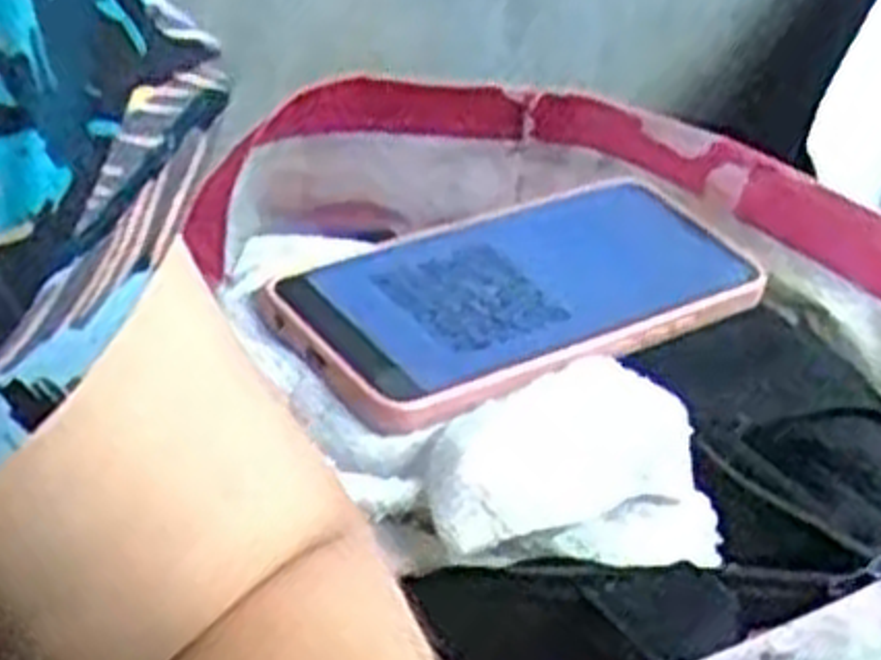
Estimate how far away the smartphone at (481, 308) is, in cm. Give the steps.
Edges: (310, 363), (709, 228)
Physical size across the view ≈ 14.2 cm
Size in pixels = sqrt((709 - 310)^2 + (363 - 228)^2) = 421 px
Focal length ≈ 1480 px
Distance = focal length * physical size / size in pixels = 1480 * 14.2 / 421 = 49.9 cm
